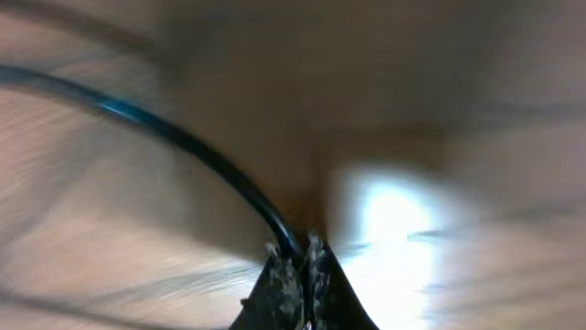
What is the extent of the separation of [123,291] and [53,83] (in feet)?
0.197

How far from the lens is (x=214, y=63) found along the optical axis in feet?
0.245

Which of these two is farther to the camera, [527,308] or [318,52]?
[527,308]

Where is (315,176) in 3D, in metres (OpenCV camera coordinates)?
(0.005, 0.003, 0.084)

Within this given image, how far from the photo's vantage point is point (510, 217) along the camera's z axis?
0.279 feet

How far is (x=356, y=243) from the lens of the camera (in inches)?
3.60

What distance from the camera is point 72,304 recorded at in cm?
10.9

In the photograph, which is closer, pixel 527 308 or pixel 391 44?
pixel 391 44

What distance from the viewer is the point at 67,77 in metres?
0.078

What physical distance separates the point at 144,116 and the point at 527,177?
87 millimetres

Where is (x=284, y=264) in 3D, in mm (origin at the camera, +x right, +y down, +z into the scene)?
(-2, 23, 84)

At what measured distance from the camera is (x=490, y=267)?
3.61 inches

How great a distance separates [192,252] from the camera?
0.097m

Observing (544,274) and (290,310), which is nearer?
(290,310)

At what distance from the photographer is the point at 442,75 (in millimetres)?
72

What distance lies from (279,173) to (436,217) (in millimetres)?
39

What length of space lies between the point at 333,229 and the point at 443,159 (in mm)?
31

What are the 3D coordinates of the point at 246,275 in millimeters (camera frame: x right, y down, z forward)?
(-12, 30, 99)

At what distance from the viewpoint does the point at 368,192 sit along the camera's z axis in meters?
0.085

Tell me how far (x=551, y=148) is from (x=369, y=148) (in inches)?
1.53

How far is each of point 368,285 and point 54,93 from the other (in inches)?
3.51
